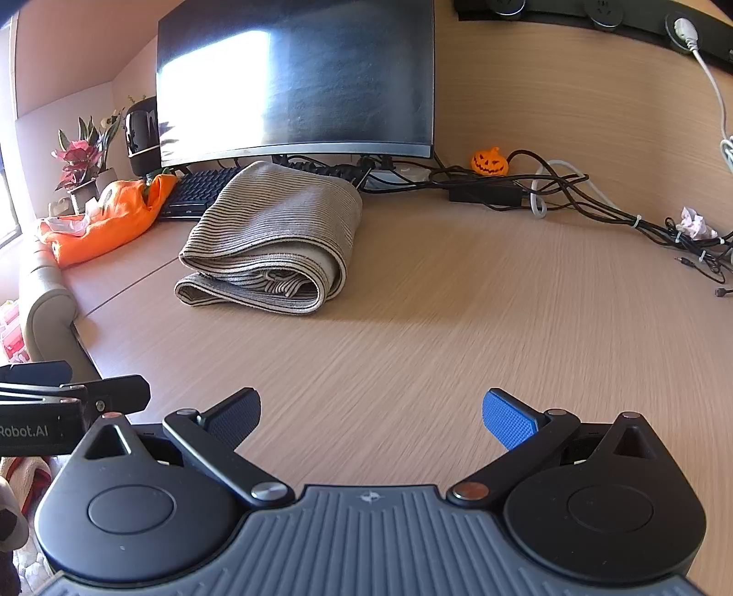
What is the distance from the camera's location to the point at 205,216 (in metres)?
0.299

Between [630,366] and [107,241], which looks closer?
[630,366]

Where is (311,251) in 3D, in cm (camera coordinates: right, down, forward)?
(-5.1, -4.4, 27.4)

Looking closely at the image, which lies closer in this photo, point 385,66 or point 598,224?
point 385,66

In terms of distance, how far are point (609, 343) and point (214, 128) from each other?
717mm

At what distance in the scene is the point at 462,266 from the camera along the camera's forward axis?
1.104 feet

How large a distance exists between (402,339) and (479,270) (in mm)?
127

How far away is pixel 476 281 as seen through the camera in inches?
12.32

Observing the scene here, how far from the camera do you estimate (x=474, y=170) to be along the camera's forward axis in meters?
0.495

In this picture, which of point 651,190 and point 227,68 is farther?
point 227,68

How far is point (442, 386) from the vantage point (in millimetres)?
215

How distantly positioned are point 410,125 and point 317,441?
346mm

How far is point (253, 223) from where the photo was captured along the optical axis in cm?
29.5

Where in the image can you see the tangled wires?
[573, 197]

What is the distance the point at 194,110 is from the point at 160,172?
9.72 inches

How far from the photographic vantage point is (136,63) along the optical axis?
0.867m

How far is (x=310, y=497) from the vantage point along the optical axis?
0.051 meters

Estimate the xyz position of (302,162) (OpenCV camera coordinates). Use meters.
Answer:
(-0.130, -0.258, 0.573)

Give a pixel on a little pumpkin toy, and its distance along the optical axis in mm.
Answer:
(489, 162), 469 mm
